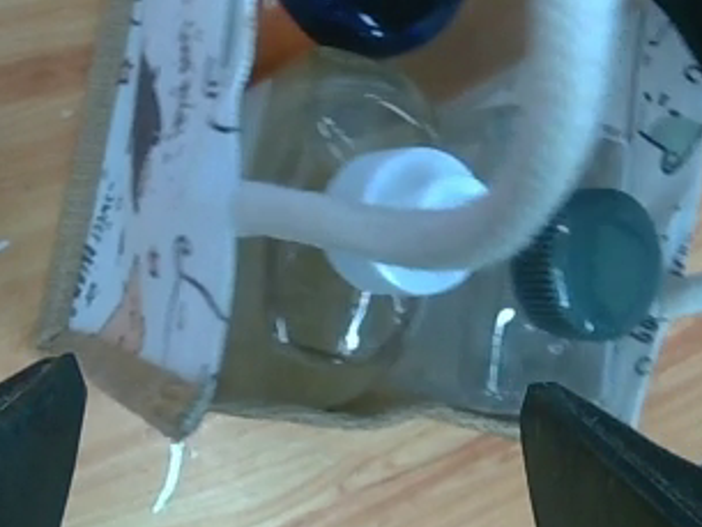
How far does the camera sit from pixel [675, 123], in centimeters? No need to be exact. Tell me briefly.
From where the picture was taken, pixel [675, 123] is about 26 cm away.
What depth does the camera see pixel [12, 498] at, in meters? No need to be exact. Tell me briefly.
The distance from the camera to pixel [12, 498] is 0.11 m.
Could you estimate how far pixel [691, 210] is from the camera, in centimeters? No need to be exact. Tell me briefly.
Measured from the camera, pixel [691, 210] is 26 cm away.
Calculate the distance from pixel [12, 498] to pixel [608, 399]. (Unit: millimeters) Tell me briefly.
Straight-line distance, pixel [12, 498] to pixel [608, 399]: 170 mm.
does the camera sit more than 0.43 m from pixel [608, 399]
No
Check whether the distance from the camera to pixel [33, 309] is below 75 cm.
Yes
